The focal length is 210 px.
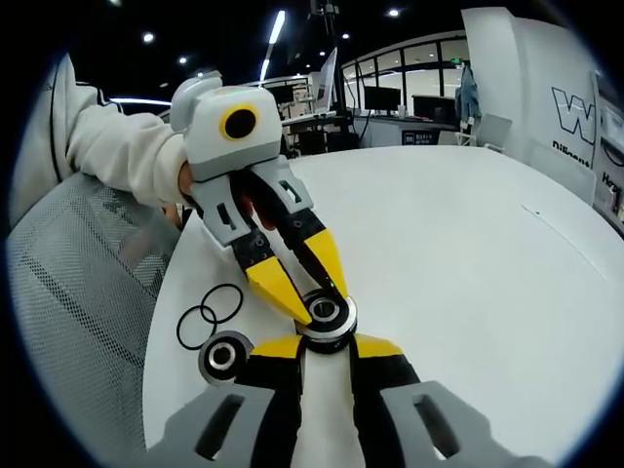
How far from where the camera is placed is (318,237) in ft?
0.458

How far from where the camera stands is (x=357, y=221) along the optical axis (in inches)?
9.53

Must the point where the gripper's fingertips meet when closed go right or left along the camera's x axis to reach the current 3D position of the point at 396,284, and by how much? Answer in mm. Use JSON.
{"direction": "right", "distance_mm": 56}

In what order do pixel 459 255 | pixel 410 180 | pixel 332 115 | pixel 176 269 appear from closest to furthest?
pixel 459 255
pixel 176 269
pixel 410 180
pixel 332 115

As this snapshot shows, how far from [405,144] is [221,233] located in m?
2.144

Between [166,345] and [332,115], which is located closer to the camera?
[166,345]

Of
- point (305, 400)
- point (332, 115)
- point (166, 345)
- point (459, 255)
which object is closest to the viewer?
point (305, 400)

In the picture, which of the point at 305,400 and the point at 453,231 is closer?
the point at 305,400

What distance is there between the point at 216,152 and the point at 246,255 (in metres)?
0.068

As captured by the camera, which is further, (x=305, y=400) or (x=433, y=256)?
(x=433, y=256)

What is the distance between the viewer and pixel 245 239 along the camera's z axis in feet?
0.401

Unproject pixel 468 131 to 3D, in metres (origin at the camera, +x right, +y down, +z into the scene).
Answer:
(1.629, -1.220, 1.639)

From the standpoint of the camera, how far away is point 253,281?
0.372 feet

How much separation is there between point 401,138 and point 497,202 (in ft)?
6.034

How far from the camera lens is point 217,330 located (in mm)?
137

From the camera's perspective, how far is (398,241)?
0.669 feet

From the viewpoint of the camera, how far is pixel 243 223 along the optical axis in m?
0.126

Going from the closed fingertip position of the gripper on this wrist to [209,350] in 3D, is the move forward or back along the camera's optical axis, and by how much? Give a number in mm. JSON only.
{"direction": "back", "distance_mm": 23}

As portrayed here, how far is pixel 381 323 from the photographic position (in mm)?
132

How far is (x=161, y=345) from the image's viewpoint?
0.119m

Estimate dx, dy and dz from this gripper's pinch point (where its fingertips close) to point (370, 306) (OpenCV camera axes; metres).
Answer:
(0.032, -0.012, 0.020)

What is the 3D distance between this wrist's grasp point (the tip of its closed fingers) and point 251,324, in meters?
0.060

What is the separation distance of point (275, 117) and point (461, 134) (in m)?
2.409

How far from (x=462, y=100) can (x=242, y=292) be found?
8.192 feet

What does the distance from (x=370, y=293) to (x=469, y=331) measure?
0.279 ft

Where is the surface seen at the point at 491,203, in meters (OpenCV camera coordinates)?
(0.284, -0.062, 0.256)

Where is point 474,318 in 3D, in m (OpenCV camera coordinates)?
(0.116, 0.060, 0.118)
